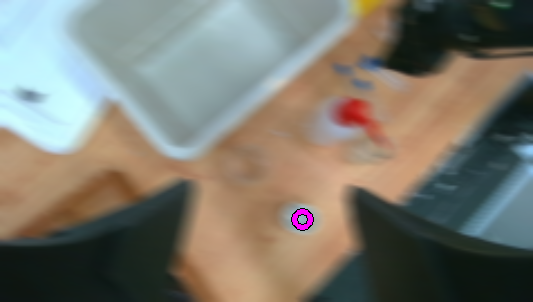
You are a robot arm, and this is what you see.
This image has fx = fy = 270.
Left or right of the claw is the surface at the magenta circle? Right.
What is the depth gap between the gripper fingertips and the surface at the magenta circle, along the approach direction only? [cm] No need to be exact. 11 cm.
